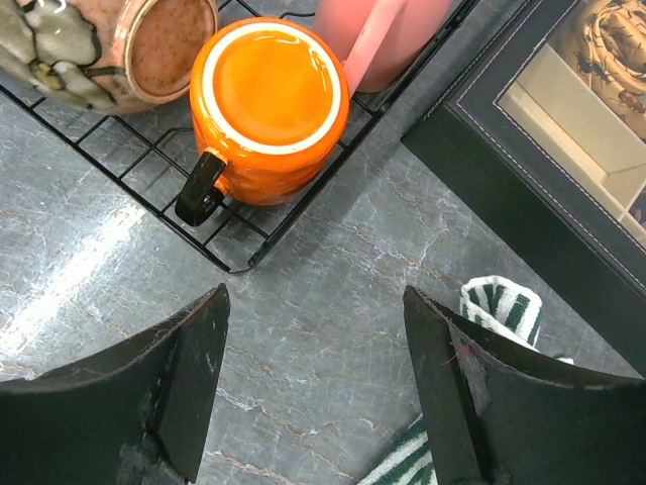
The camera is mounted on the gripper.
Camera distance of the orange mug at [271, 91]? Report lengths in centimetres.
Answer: 20.2 cm or so.
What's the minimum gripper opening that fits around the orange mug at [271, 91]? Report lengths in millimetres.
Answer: About 76 mm, judging by the image.
